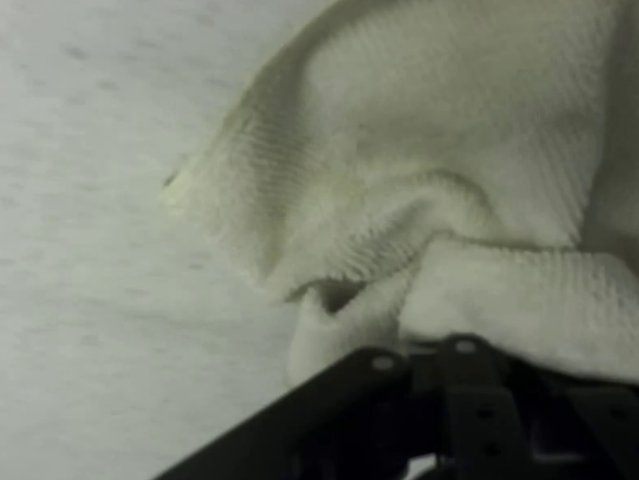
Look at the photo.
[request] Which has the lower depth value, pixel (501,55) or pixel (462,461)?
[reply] pixel (462,461)
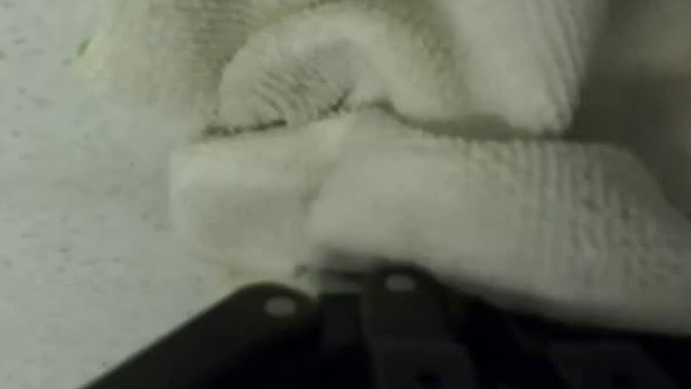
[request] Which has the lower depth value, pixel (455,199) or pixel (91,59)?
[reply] pixel (455,199)
